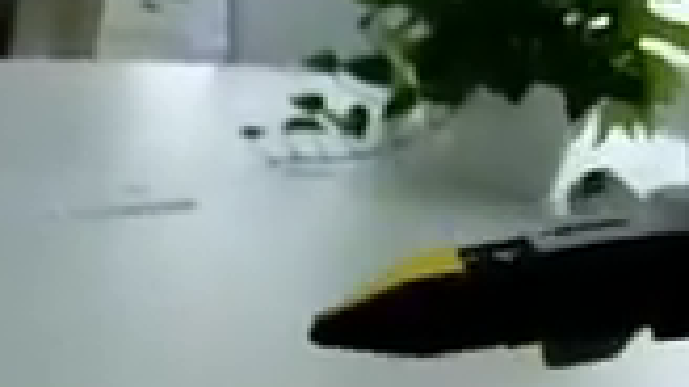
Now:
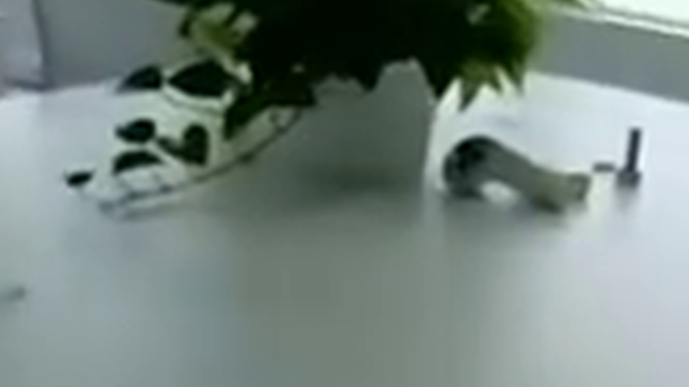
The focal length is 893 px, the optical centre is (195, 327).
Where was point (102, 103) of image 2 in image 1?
[279, 78]
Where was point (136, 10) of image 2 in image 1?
[323, 8]
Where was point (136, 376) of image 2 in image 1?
[275, 278]
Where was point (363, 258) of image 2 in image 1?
hidden
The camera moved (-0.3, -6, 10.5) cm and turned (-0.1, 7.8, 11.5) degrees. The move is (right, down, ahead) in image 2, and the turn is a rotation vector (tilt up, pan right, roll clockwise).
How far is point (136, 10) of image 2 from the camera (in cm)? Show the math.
In image 1: (323, 8)
Lens distortion: too large to triangulate
Depth by eye ≈ 163.7 cm
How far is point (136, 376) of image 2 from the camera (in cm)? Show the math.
In image 1: (275, 278)
Lens distortion: small
Without the rotation = (275, 278) rotated by (0.1, -7.8, -11.5) degrees = (142, 274)
Parallax in y = 274 - 376 = -102 px
Pixels from centre = 274 - 327 = -53 px
Depth = (focal length × move down - pixels from centre × move ahead) / parallax = (893 × (-6) - (-53) × 10.5) / (-102) = (-5358 - (-556.5)) / (-102) = -4801.5 / (-102) = 47.1 cm
